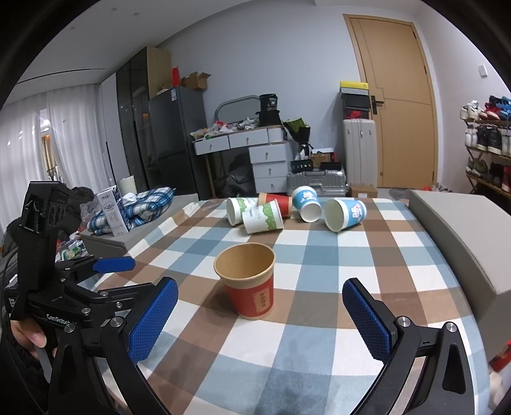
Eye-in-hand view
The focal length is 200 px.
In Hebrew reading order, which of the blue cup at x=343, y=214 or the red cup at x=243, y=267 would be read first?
The blue cup

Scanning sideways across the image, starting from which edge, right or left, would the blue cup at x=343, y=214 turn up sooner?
Right

